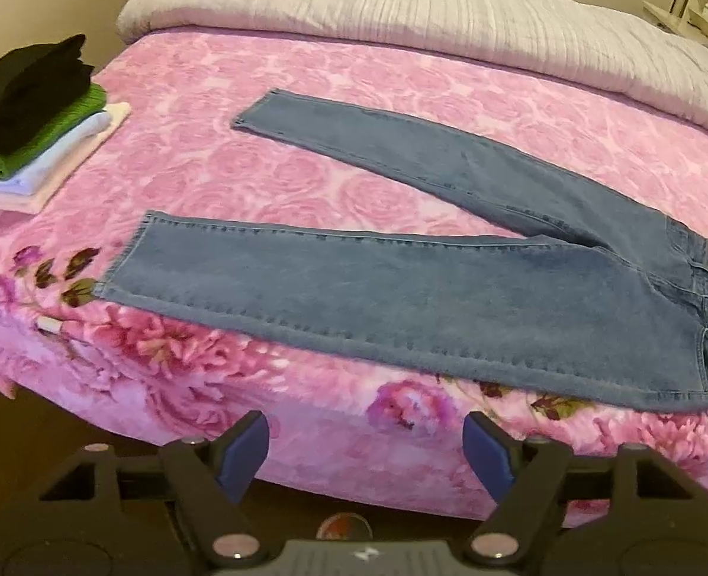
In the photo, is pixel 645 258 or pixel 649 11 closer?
pixel 645 258

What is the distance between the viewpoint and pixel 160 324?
0.49 meters

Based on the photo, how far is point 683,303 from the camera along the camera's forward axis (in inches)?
20.97

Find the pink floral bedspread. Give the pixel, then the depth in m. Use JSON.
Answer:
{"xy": [434, 112], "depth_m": 0.810}

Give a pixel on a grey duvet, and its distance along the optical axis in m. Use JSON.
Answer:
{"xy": [434, 6], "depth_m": 0.946}

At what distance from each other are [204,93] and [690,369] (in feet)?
3.23

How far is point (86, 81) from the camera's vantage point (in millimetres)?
620

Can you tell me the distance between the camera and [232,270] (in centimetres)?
54.3

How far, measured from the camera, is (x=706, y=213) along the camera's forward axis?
0.71 meters

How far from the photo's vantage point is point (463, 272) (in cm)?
55.6

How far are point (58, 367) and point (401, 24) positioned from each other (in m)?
1.01

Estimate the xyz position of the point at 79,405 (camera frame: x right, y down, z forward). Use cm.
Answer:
(-46.2, 18.7, 62.3)

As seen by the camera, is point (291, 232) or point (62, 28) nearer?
point (291, 232)

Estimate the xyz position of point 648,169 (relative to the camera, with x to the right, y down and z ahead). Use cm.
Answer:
(61.8, -26.1, 76.9)

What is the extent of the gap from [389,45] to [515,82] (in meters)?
0.32

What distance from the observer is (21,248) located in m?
0.55

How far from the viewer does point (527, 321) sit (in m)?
0.51

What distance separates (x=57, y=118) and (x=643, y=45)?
1.40 meters
